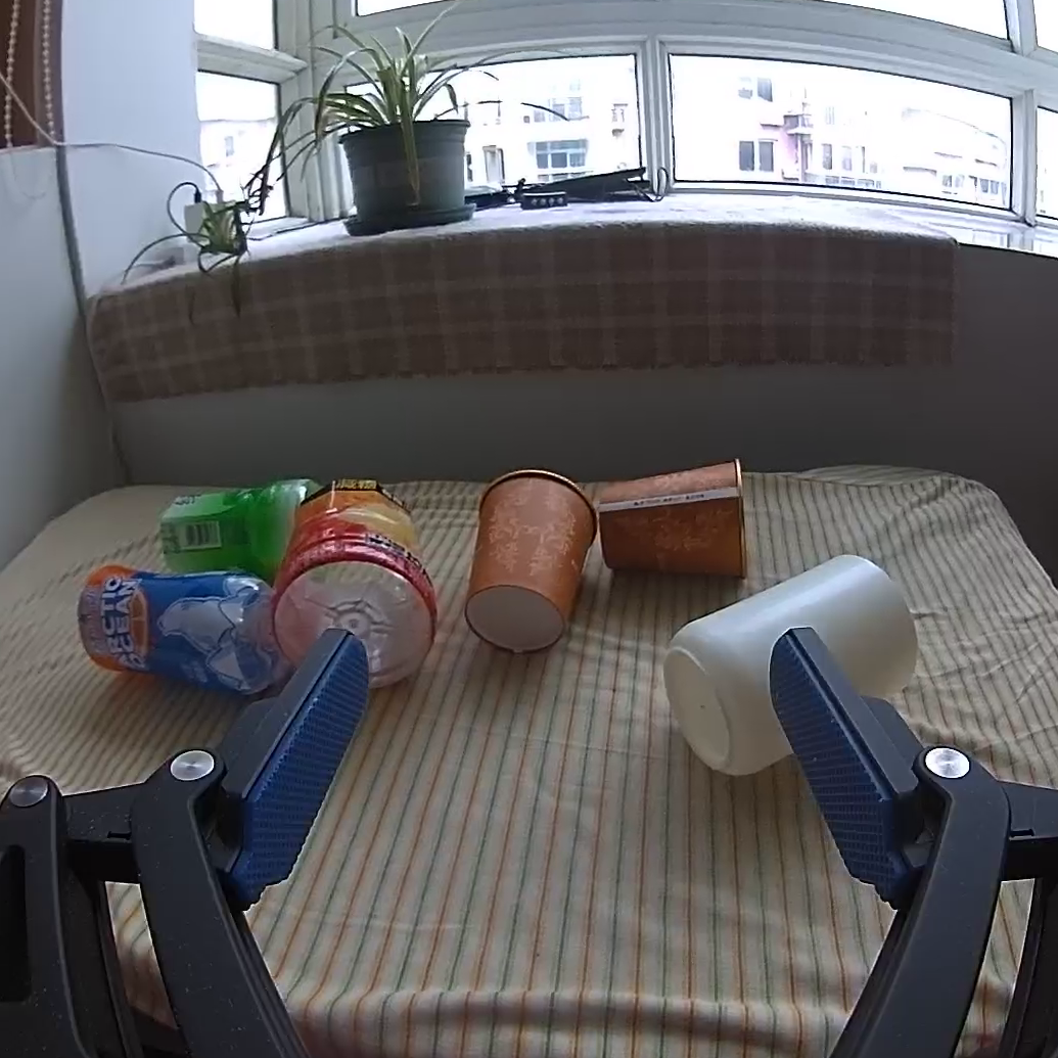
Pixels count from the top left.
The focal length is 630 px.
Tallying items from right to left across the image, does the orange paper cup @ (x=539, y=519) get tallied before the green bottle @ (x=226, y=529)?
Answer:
Yes
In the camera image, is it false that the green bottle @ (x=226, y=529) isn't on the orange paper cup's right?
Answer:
No
